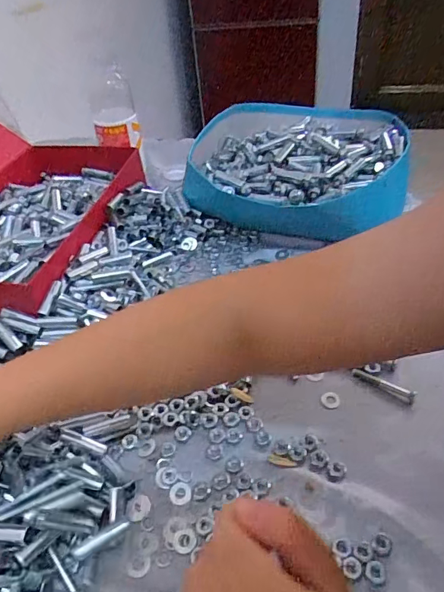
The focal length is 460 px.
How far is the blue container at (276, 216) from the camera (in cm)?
63.4
